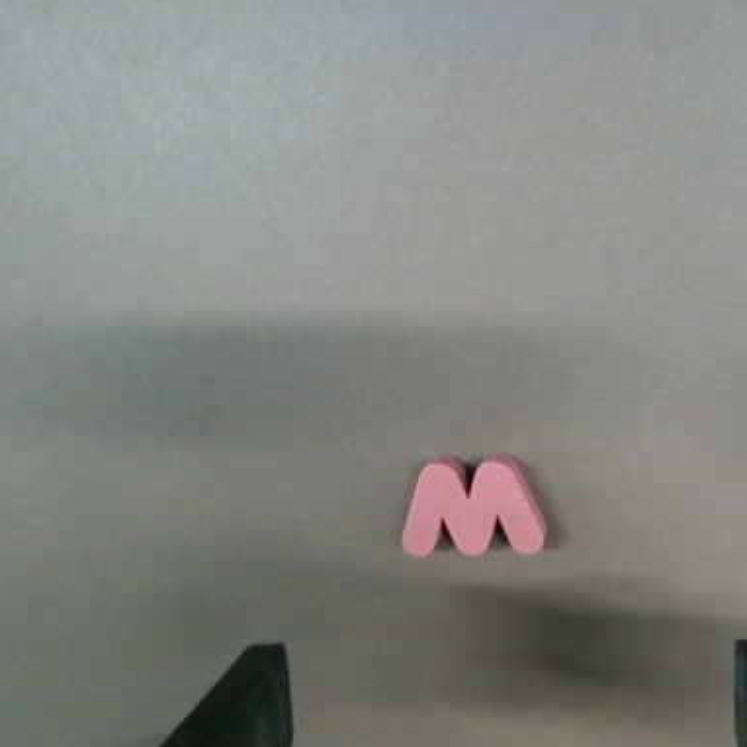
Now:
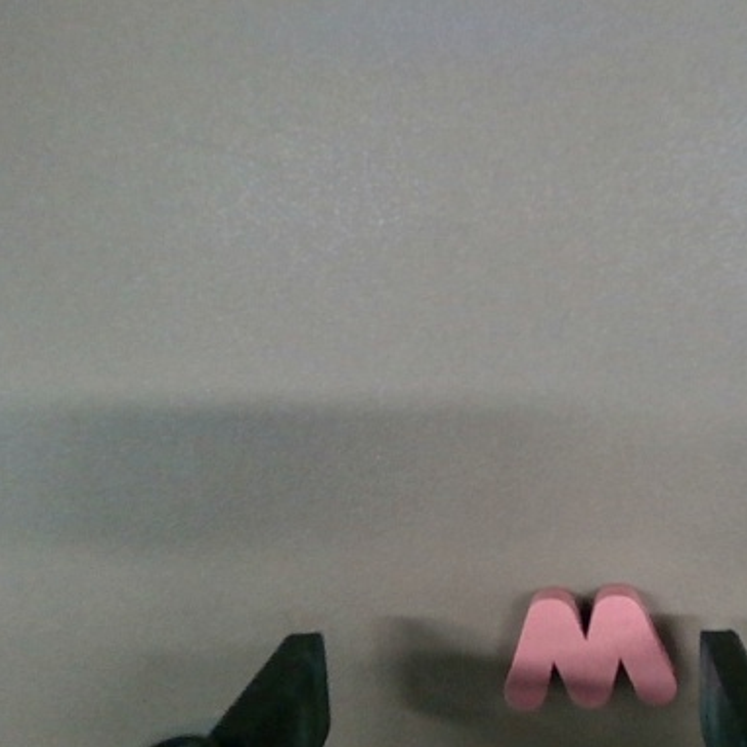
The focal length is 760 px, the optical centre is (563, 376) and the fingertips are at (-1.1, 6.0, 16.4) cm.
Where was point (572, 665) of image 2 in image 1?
[457, 519]
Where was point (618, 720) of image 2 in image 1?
[501, 568]
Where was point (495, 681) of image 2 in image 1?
[397, 534]
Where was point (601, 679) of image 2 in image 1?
[481, 531]
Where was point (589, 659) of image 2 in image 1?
[471, 515]
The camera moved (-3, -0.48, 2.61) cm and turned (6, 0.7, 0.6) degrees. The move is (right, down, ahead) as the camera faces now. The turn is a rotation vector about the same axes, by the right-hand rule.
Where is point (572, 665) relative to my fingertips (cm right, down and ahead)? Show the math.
Same point in image 1: (457, 519)
Lens distortion: small
Corrected for the turn = (457, 519) rotated by (-6, -0.7, -0.6) degrees = (447, 605)
Shift in x = 447 - 572 = -125 px
Pixels from centre = 447 - 563 = -116 px
Depth = (focal length * move right - pixels from centre * move ahead) / shift = (760 * (-3) - (-116) * 2.61) / (-125) = (-2280 - (-302.76)) / (-125) = -1977.24 / (-125) = 15.8 cm
Right of the camera = (x - centre x) * depth / focal length = (572 - 563) * 15.8 / 760 = 0.2 cm
Down from the camera = (y - centre y) * depth / focal length = (665 - 376) * 15.8 / 760 = 6.0 cm
Offset = (right, down, depth) - fingertips = (0.2, 6.0, 15.8) - (-1.1, 6.0, 16.4) = (1.3, 0.0, -0.6) cm
Between the fingers? yes
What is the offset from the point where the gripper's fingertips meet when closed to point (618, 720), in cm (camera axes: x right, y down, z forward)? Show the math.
Same point in image 1: (501, 568)
Lens distortion: small
Corrected for the turn = (501, 568) rotated by (-6, -0.7, -0.6) degrees = (492, 656)
Shift in x = 492 - 618 = -126 px
Pixels from centre = 492 - 563 = -71 px
Depth = (focal length * move right - pixels from centre * move ahead) / shift = (760 * (-3) - (-71) * 2.61) / (-126) = (-2280 - (-185.31)) / (-126) = -2094.69 / (-126) = 16.6 cm
Right of the camera = (x - centre x) * depth / focal length = (618 - 563) * 16.6 / 760 = 1.2 cm
Down from the camera = (y - centre y) * depth / focal length = (720 - 376) * 16.6 / 760 = 7.5 cm
Offset = (right, down, depth) - fingertips = (1.2, 7.5, 16.6) - (-1.1, 6.0, 16.4) = (2.3, 1.5, 0.2) cm
Between the fingers? maybe
